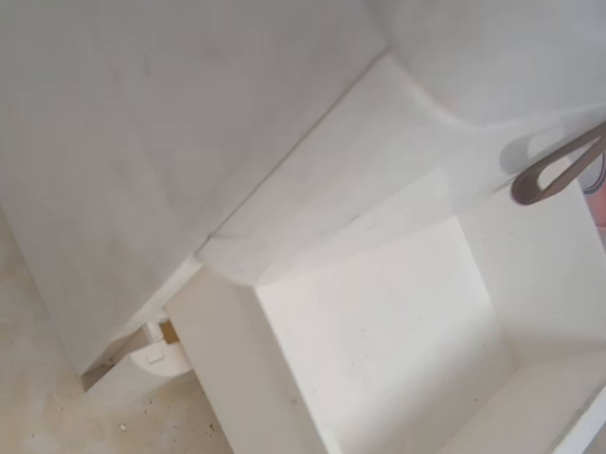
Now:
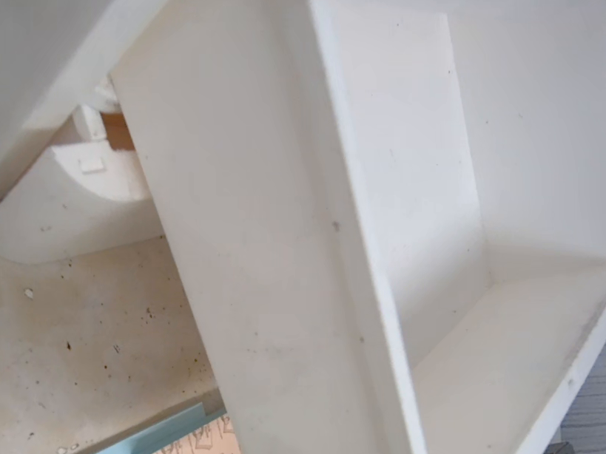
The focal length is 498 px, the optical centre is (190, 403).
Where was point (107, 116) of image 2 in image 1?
[163, 324]
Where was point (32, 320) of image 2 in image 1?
[124, 446]
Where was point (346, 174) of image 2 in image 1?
[293, 376]
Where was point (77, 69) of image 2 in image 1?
[138, 316]
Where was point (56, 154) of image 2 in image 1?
[132, 356]
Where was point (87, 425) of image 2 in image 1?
out of view
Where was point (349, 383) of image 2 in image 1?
out of view
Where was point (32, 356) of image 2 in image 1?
out of view
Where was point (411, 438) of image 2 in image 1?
out of view
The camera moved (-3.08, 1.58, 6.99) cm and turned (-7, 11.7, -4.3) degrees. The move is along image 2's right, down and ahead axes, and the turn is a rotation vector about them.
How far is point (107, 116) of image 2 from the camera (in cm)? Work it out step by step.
Match in image 1: (163, 324)
Lens distortion: small, but non-square pixels can throw off triangulation
Depth by eye ≈ 14.8 cm
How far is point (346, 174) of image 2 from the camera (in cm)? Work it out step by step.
Match in image 1: (293, 376)
Lens distortion: small, but non-square pixels can throw off triangulation
Depth by eye ≈ 10.3 cm
